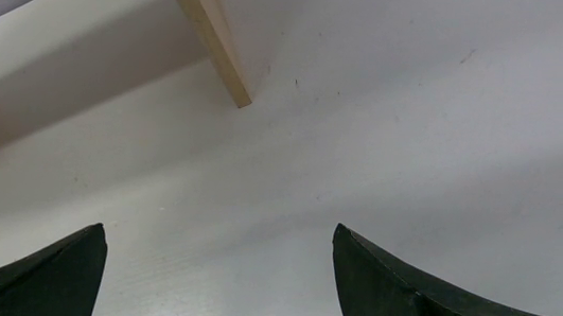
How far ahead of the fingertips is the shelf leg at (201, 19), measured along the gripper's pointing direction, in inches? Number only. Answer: 8.6
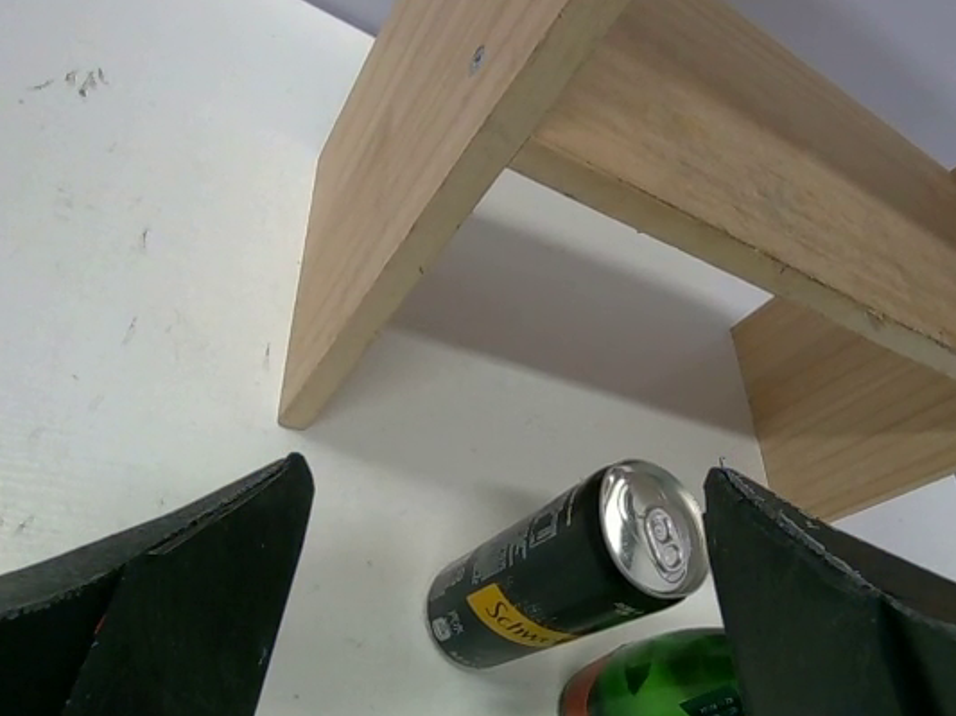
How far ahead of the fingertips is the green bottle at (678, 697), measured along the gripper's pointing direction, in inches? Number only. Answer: 0.5
